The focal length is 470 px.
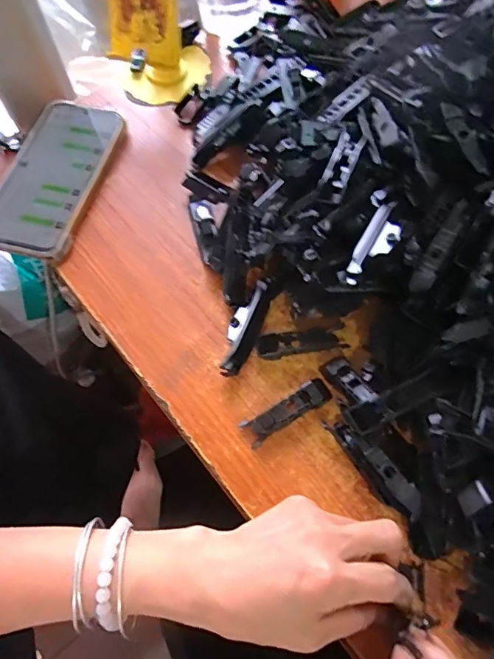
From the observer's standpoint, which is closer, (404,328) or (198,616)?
(198,616)

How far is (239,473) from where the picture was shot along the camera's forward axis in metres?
0.321

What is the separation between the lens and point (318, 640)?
0.830ft

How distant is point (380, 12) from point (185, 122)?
0.237 m

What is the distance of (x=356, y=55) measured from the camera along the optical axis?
16.71 inches

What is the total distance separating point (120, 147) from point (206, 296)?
18.8 cm

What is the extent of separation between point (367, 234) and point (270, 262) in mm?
102

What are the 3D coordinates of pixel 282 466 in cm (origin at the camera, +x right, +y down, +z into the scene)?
(2.4, 9.3, 32.1)

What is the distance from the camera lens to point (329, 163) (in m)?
0.338

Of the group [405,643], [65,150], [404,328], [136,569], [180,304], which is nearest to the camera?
[405,643]

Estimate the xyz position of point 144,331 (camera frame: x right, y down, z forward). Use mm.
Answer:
(-80, 1, 368)

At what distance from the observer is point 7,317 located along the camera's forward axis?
22.43 inches

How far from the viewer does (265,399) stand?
0.342 m

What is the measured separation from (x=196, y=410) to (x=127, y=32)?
346 millimetres

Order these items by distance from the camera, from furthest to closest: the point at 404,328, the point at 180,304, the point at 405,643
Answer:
the point at 180,304 → the point at 404,328 → the point at 405,643

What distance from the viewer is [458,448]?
0.933 ft

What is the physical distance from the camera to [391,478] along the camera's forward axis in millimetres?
289

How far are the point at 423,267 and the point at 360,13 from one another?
13.81 inches

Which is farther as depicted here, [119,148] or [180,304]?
[119,148]

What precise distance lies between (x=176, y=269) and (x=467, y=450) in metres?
0.253

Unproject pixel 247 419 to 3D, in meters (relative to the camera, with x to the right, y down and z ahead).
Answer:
(0.000, 0.064, 0.335)

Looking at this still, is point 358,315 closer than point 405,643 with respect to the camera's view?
No

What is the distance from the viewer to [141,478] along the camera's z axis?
1.875ft
